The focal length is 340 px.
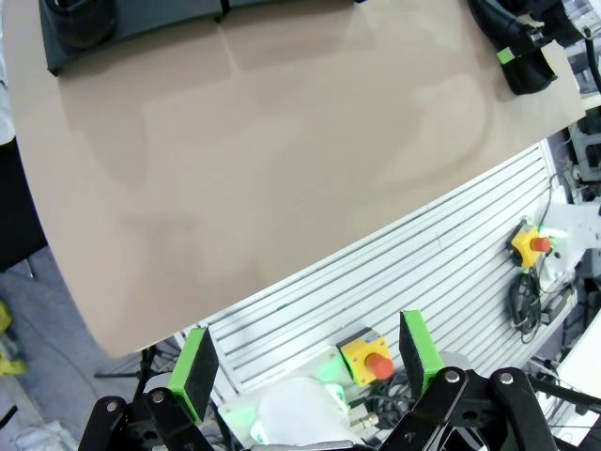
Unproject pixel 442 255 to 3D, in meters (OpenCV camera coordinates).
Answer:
(0.291, 0.051, 0.672)

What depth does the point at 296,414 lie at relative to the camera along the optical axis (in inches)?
18.70

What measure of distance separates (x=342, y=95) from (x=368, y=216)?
0.172m

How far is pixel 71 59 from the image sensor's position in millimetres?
280

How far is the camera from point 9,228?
680mm

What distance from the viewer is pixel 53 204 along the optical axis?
0.332m

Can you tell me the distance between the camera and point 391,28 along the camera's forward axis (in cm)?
46.8

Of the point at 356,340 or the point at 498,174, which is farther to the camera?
the point at 498,174

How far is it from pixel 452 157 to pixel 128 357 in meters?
1.282

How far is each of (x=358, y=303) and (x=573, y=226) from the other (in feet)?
1.971

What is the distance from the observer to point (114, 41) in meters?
0.294

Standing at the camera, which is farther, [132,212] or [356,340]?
[356,340]

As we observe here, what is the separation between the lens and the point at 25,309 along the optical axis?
3.340 feet

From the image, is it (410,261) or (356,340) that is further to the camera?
(410,261)

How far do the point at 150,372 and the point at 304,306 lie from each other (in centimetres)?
64.4

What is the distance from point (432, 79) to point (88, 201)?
531 mm

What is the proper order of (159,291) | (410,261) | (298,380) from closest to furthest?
(159,291) < (298,380) < (410,261)

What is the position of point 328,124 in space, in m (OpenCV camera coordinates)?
(0.033, -0.141, 0.438)

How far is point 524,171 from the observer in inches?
29.89

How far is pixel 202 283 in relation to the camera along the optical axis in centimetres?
39.4

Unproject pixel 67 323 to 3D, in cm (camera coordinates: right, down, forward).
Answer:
(-92.4, 36.4, 107.7)

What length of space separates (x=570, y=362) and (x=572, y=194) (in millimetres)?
1925

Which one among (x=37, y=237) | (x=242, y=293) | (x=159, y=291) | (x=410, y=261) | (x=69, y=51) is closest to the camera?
(x=69, y=51)
